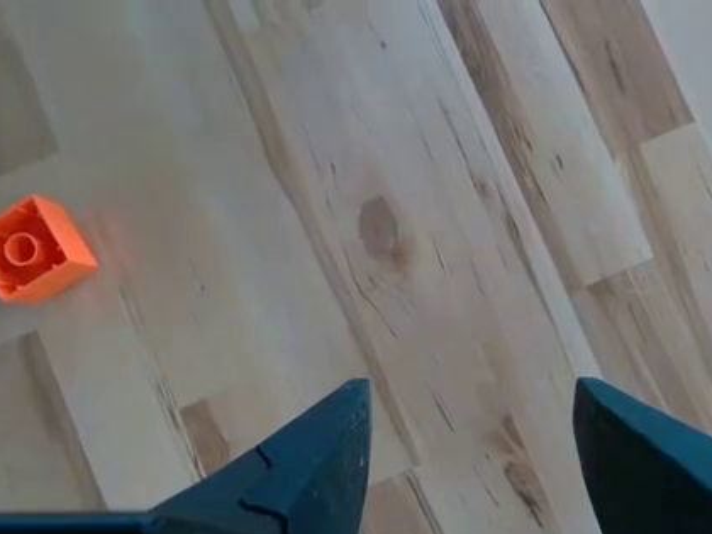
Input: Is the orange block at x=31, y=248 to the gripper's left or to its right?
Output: left
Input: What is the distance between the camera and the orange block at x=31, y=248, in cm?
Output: 22.7
